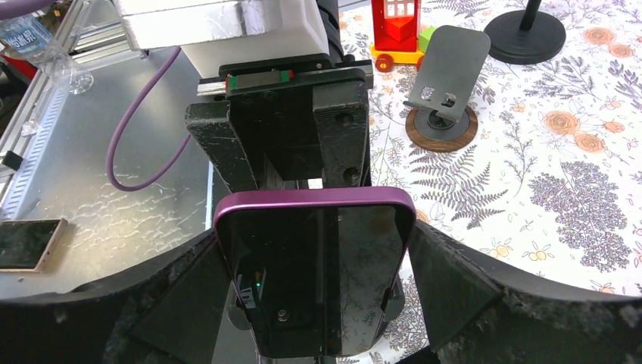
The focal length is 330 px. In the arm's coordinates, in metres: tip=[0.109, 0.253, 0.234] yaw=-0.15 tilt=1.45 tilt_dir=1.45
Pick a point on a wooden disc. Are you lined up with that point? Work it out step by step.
Wooden disc: at (431, 144)
Spot straight below the gripper: (371, 320)
Error right in the picture ≈ 0.094 m
Error up in the picture ≈ 0.211 m
Picture right, in the arm's axes = (cos(yaw), sin(yaw)) = (cos(-0.15), sin(-0.15)) = (0.989, -0.149)
Picture up, in the arm's axes = (-sin(yaw), cos(yaw)) = (0.149, 0.989)
Move = error right * picture right + error up * picture up = 0.094 * (0.989, -0.149) + 0.211 * (0.149, 0.989) = (0.124, 0.195) m
Target = tip + move = (0.109, 0.253) + (0.124, 0.195) = (0.233, 0.448) m
Distance to move = sqrt(0.124^2 + 0.195^2) = 0.231 m
Lined up (within 0.02 m)? 0.231 >= 0.02, so no
